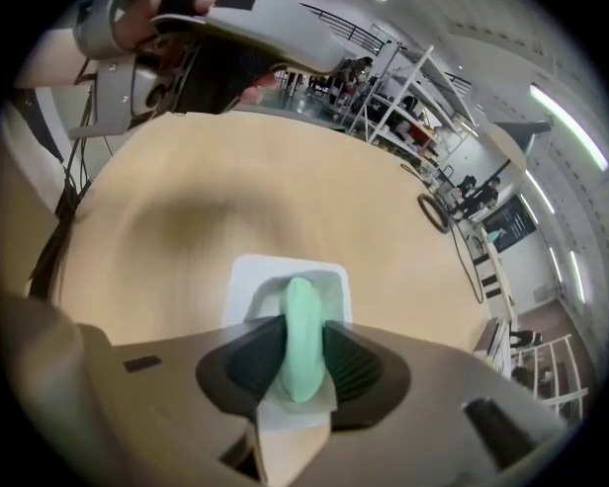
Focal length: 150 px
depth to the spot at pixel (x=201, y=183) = 0.19 meters.
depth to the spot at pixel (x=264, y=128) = 0.33 meters.
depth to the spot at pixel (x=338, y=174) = 0.31 meters.
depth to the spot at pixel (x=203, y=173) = 0.20 meters.
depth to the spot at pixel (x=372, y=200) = 0.30 meters.
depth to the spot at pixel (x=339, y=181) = 0.30 meters.
